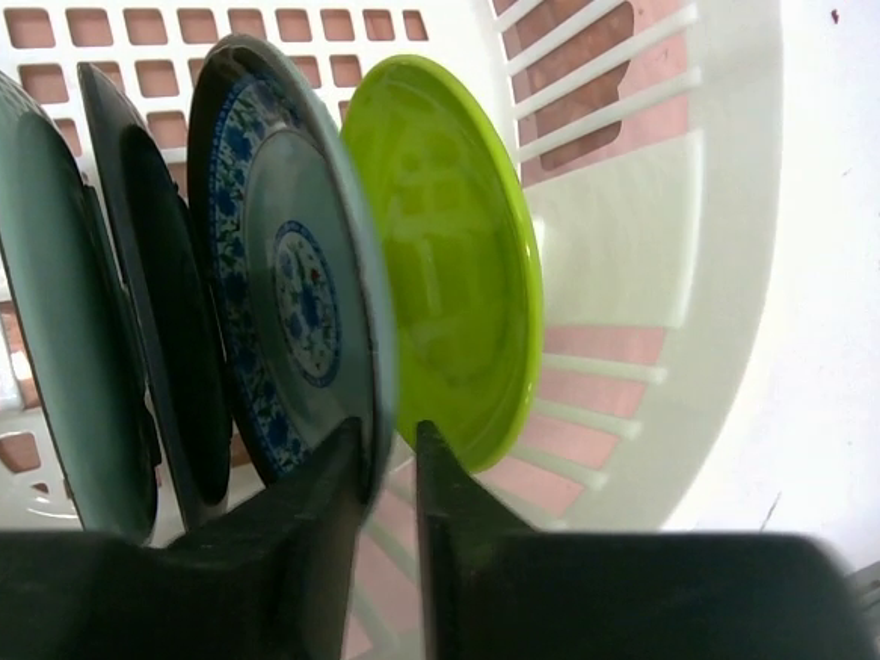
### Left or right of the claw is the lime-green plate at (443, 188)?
Hmm, right.

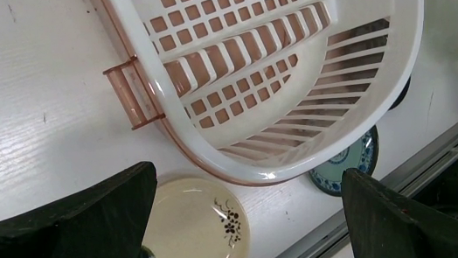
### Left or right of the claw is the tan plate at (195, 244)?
Hmm, left.

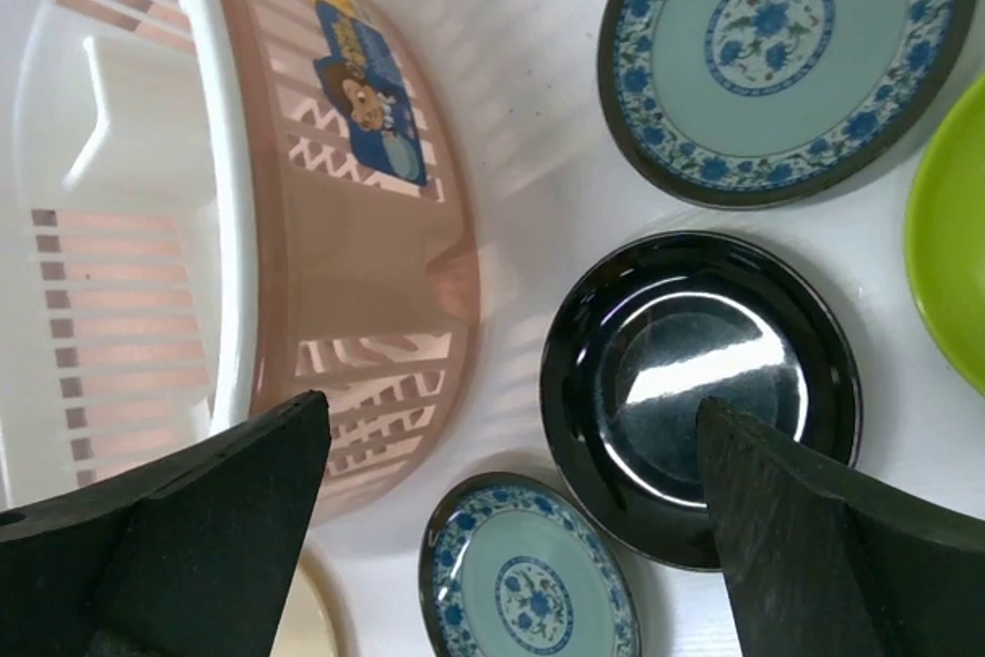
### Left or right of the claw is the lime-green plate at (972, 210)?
Hmm, right.

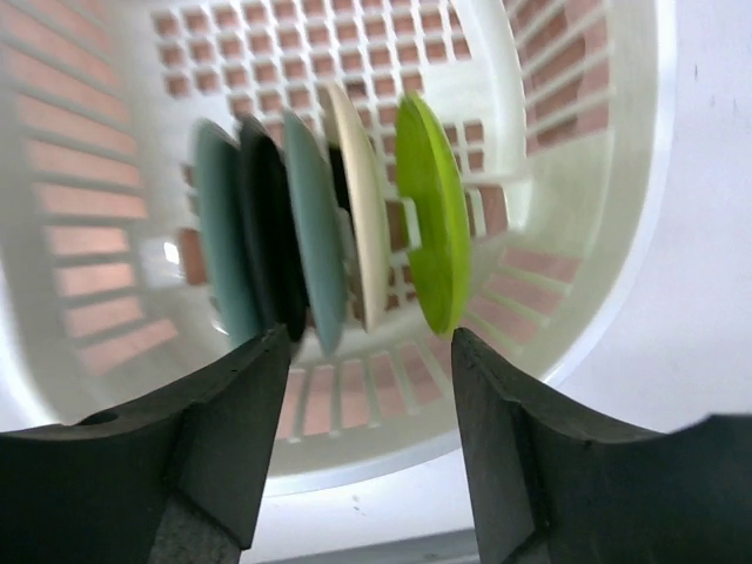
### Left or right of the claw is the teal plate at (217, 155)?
Hmm, left.

